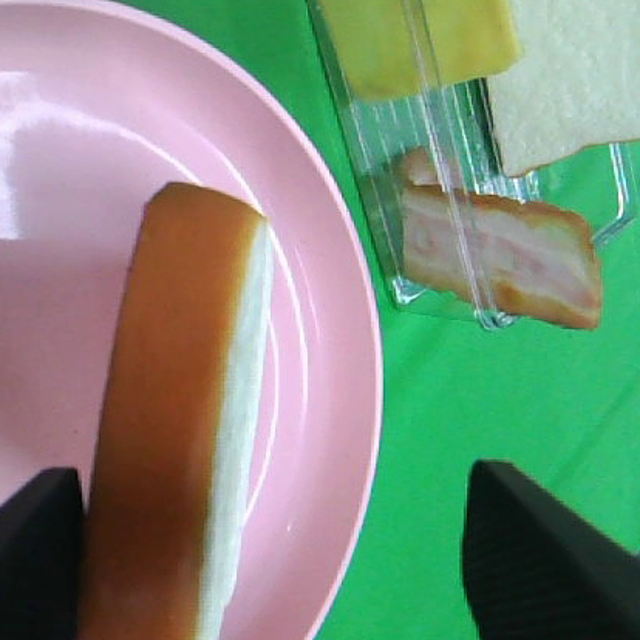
Query: In this photo, which way should my eyes move to go from the bread at column 184, row 382 to the cheese slice at column 469, row 19, left or right?
A) left B) right
Result: B
Query: Scanning the image column by column from right to left, which do you reach first, the cheese slice at column 469, row 19 or the bread at column 184, row 382?
A) the cheese slice B) the bread
Result: A
Query: A robot reported the cheese slice at column 469, row 19 as the less distant object compared with the bread at column 184, row 382. Was that report accurate?
A) no B) yes
Result: A
